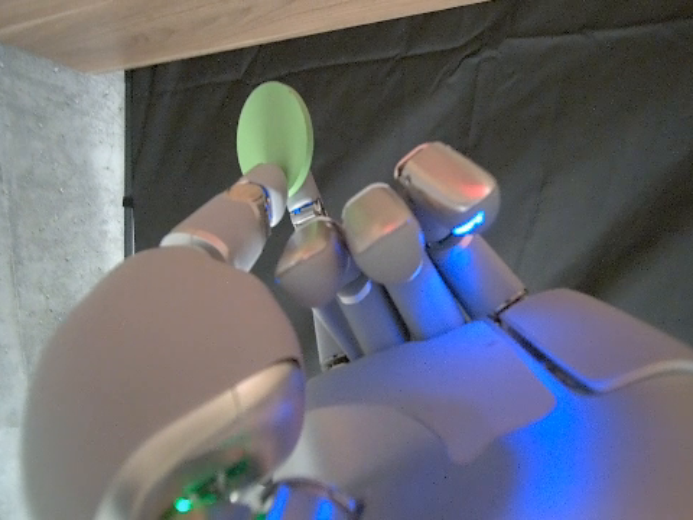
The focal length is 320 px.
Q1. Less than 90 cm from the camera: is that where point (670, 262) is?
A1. yes

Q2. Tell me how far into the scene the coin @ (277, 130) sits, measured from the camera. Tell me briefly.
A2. Roughly 13.6 cm from the viewpoint.

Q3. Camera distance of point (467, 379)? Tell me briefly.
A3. Roughly 6.6 cm.

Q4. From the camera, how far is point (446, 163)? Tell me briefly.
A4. Close to 8.2 cm.

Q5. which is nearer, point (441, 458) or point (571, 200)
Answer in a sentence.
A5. Point (441, 458) is nearer the lens.

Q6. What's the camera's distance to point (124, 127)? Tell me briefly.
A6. Somewhere near 75.9 cm.

